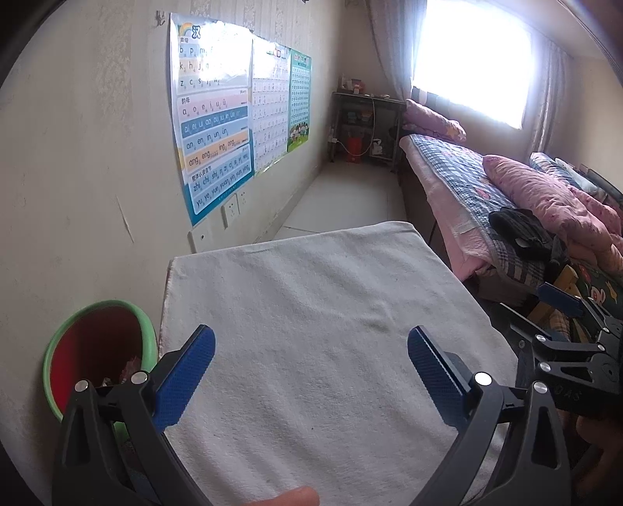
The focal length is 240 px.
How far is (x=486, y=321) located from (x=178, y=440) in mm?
505

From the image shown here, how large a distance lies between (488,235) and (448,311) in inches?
10.86

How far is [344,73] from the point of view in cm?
192.1

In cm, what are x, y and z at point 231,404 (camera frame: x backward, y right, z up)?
(-23.8, -9.6, -16.9)

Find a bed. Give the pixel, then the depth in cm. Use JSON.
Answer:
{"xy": [487, 187], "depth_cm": 80.7}

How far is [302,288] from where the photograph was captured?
390 mm

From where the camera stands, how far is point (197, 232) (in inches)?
25.14

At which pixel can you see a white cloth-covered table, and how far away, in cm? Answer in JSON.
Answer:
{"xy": [312, 311], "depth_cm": 35.5}

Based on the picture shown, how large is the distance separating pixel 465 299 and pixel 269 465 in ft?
1.363

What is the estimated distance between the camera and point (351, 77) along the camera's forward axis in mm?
1940

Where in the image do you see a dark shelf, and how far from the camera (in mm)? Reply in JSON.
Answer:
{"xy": [366, 127], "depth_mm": 2122}

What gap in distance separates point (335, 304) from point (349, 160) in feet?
7.250

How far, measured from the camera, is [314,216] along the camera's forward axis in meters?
1.433

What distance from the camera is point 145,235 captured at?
440 millimetres

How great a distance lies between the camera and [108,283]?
35.0cm

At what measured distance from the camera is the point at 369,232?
0.513 meters

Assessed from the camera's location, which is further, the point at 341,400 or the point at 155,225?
the point at 155,225

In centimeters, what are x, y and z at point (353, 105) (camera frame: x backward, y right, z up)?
(-205.9, 42.5, 162.0)

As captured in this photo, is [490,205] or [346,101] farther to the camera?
[346,101]
